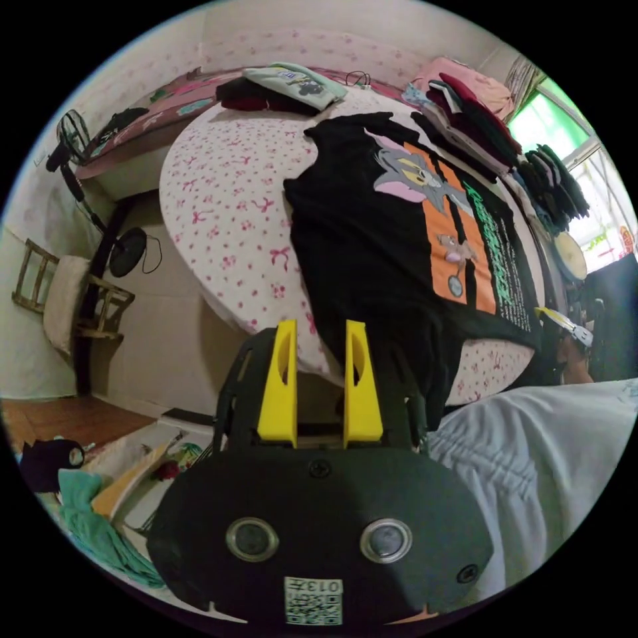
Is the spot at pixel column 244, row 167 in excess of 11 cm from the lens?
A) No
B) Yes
B)
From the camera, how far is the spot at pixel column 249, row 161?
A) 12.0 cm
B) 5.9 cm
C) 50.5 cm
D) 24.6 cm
D)
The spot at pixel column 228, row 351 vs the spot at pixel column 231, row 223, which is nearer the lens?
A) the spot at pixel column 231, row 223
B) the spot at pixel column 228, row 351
A)
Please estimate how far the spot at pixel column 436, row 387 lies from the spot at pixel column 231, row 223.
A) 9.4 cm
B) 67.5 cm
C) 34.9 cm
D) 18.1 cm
C)
